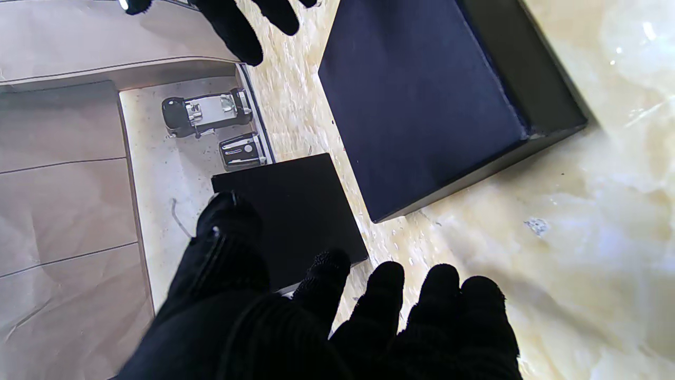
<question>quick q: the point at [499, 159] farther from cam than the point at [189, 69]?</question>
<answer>No</answer>
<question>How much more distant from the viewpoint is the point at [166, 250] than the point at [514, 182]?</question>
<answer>The point at [166, 250] sits 45.6 centimetres further back.</answer>
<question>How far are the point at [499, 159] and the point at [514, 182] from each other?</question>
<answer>approx 3.7 centimetres</answer>
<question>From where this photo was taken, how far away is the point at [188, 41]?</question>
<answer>That's 83.7 centimetres.</answer>
